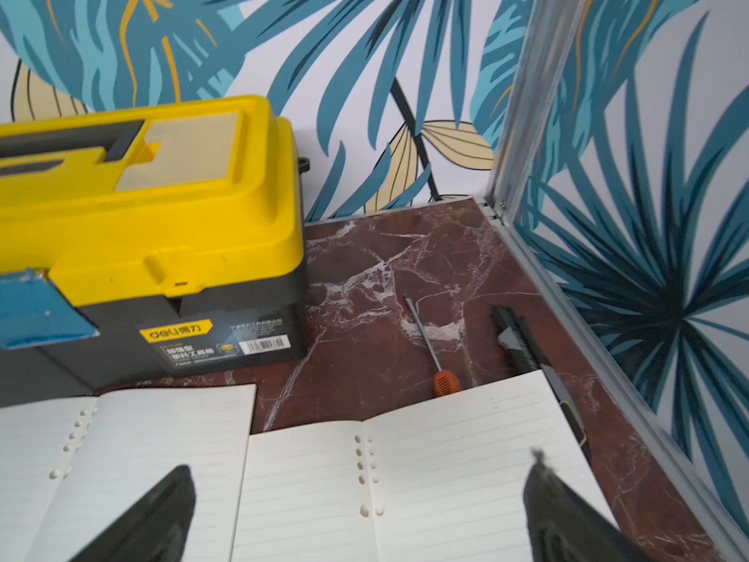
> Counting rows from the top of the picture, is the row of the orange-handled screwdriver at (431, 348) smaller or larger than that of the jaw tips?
The row number is smaller for the orange-handled screwdriver at (431, 348).
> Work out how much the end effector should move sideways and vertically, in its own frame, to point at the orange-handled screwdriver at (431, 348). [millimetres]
The sideways and vertical offset from the gripper's axis to the orange-handled screwdriver at (431, 348) is 69 millimetres to the right and 100 millimetres down.
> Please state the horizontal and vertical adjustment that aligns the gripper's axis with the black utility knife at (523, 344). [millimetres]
The in-plane displacement from the gripper axis to the black utility knife at (523, 344) amounts to 155 millimetres to the right and 93 millimetres down.
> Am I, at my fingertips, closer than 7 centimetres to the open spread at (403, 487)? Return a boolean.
False
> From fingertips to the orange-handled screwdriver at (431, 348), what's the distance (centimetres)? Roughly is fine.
The fingertips are 24 centimetres from the orange-handled screwdriver at (431, 348).
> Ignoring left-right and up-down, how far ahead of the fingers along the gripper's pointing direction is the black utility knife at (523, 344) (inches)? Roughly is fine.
8 inches.
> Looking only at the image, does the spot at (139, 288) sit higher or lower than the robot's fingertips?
In the image, the spot at (139, 288) appears higher than the robot's fingertips.
